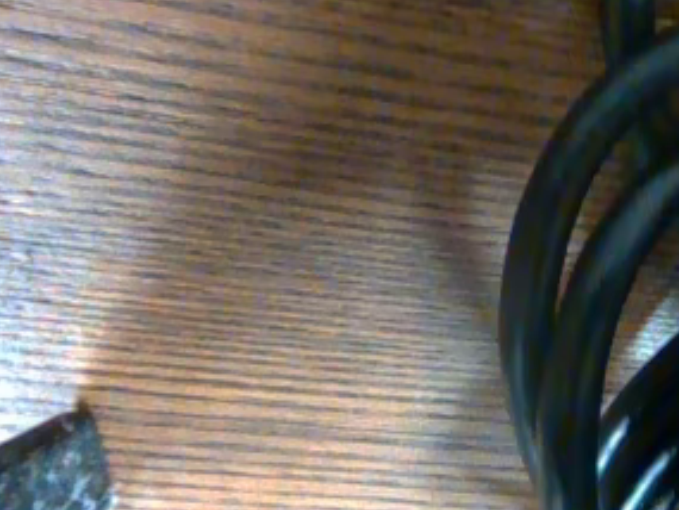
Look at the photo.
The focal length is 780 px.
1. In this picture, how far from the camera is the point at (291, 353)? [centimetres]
approximately 10.0 centimetres
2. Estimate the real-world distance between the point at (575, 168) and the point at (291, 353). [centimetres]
approximately 4.3 centimetres
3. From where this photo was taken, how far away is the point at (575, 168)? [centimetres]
approximately 7.6 centimetres
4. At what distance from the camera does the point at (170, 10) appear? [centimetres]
approximately 8.3 centimetres
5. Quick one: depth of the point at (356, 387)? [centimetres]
approximately 10.1 centimetres
